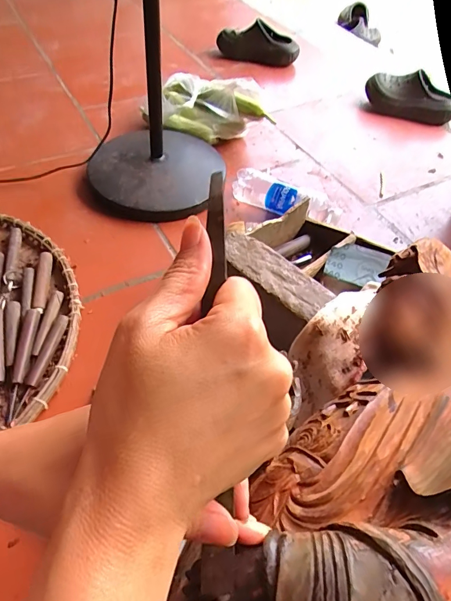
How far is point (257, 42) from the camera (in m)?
1.163
